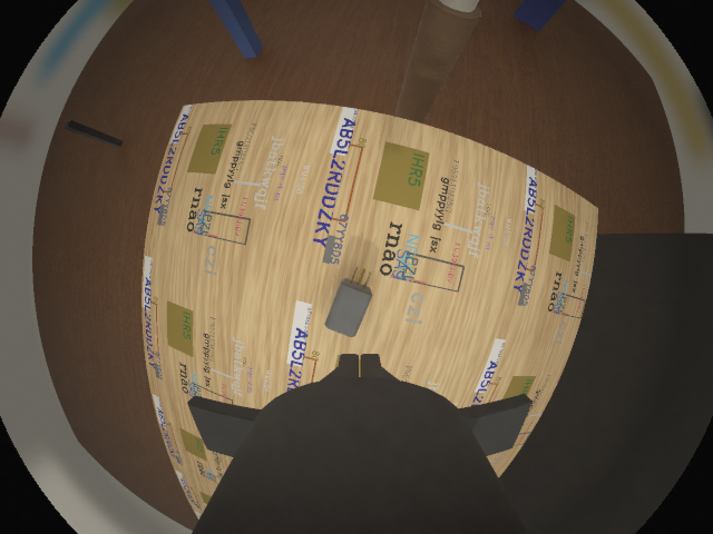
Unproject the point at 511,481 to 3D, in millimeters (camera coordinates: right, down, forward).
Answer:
(401, 553, 346)

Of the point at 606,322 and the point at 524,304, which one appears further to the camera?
the point at 606,322

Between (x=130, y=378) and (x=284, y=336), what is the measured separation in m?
1.982

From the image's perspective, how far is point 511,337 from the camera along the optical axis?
9.53 inches

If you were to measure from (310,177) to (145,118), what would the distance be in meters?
1.807

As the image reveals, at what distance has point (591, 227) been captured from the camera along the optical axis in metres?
0.230

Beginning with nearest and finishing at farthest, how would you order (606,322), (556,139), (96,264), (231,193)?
(231,193) → (606,322) → (556,139) → (96,264)

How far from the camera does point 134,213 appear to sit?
39.34 inches

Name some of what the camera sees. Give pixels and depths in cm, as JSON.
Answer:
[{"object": "plug", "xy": [349, 305], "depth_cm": 20.3}]

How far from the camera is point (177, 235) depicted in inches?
9.25

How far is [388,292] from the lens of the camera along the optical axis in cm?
23.8

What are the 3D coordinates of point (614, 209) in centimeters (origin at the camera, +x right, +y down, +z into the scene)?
(186.1, -41.4, 97.2)

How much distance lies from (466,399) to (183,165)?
463mm

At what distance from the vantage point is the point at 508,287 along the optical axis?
0.237m

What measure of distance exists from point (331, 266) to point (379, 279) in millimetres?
49

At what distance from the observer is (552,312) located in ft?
0.786

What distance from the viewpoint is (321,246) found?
235 mm

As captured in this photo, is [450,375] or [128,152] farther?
[128,152]
